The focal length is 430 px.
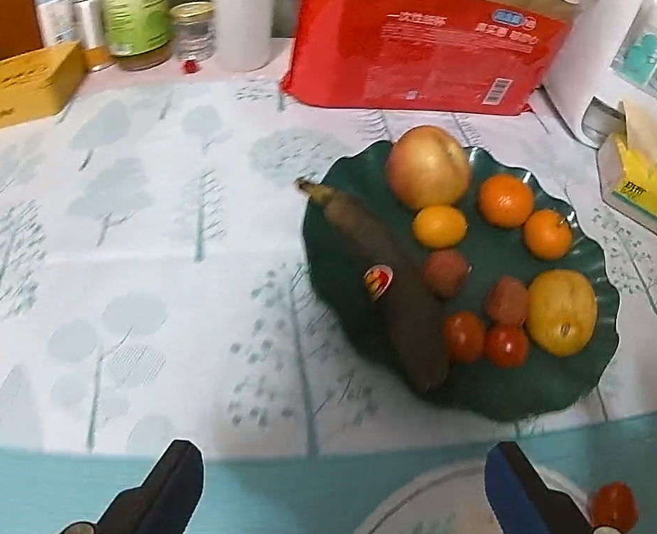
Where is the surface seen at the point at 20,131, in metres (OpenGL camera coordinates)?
(-0.330, 0.162, -0.367)

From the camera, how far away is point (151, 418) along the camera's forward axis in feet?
0.711

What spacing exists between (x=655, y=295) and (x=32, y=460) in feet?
1.681

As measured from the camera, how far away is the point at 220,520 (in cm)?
18.9

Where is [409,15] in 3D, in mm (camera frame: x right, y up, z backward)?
(66, 219, -323)

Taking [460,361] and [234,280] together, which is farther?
[234,280]

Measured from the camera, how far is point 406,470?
216 mm

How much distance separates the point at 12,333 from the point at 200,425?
153mm

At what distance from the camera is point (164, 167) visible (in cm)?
33.9

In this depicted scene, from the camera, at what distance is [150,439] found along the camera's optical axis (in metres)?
0.210

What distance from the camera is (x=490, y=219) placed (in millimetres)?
323

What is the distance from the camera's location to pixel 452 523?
0.654ft

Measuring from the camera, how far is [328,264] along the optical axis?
266mm

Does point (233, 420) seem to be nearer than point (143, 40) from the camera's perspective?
Yes

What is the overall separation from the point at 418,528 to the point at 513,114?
17.93 inches

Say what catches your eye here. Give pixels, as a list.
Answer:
- dark green wavy plate (588, 273)

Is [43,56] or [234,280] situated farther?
[43,56]

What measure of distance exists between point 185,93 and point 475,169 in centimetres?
29.7
